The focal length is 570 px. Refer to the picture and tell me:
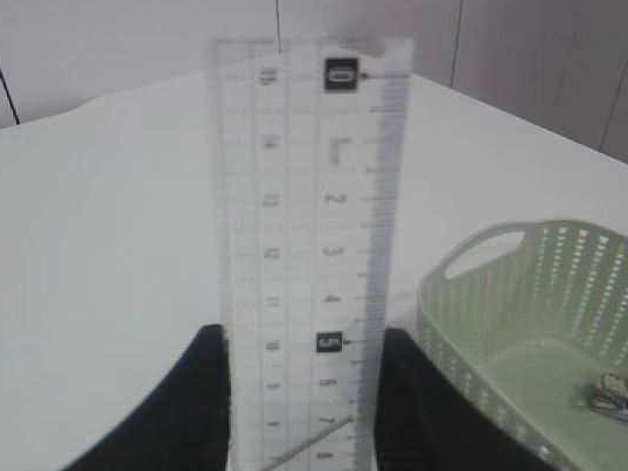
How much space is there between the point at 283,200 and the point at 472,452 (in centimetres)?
4.8

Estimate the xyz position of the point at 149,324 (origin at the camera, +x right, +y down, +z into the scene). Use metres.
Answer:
(-0.124, 0.067, 0.434)

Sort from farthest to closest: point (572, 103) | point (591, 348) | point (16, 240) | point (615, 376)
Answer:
1. point (572, 103)
2. point (16, 240)
3. point (591, 348)
4. point (615, 376)

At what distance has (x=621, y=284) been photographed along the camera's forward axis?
36.8cm

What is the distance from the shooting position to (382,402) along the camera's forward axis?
0.371ft

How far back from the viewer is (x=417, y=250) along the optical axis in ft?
1.638

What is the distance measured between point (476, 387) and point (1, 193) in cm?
51.5

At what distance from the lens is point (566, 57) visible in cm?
132.4

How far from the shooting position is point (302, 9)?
2.924ft

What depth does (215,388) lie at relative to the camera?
10.2 cm

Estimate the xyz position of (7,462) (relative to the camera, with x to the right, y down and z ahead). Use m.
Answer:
(-0.183, 0.135, 0.343)

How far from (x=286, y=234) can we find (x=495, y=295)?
1.000 ft

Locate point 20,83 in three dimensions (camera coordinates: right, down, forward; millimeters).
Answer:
(-371, -192, 713)

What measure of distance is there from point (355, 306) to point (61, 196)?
541 millimetres

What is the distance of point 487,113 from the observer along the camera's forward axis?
0.710 meters

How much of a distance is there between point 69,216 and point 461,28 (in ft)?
2.696

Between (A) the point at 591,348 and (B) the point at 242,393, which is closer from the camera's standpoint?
(B) the point at 242,393

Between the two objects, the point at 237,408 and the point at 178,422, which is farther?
the point at 237,408

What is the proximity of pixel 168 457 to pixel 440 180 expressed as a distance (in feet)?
1.777

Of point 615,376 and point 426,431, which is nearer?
point 426,431

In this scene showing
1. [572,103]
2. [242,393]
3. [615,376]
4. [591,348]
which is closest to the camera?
[242,393]

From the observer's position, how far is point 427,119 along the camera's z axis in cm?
70.3

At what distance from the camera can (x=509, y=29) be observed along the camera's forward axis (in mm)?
1154
